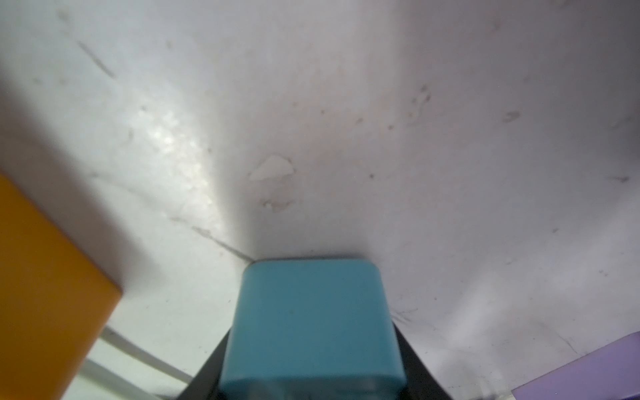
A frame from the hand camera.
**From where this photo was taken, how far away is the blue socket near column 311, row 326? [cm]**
I'd estimate 6.3 centimeters.

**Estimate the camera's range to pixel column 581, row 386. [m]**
The camera is 0.217 meters from pixel column 581, row 386.

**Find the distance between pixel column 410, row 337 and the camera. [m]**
Estimated at 0.131 meters.

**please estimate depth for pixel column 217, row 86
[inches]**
1.7 inches from the camera.

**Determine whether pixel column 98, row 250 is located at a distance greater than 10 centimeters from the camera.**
No

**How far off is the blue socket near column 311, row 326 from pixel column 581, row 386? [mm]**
About 331 millimeters.

